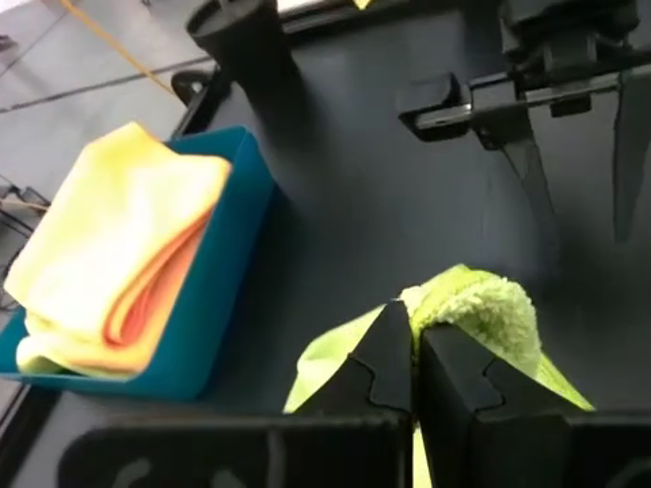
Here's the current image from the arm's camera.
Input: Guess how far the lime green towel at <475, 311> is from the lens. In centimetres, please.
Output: About 9.7 centimeters.
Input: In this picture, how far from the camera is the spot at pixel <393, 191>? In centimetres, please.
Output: About 39.2 centimeters.
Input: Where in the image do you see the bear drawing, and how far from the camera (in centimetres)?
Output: Bear drawing not visible.
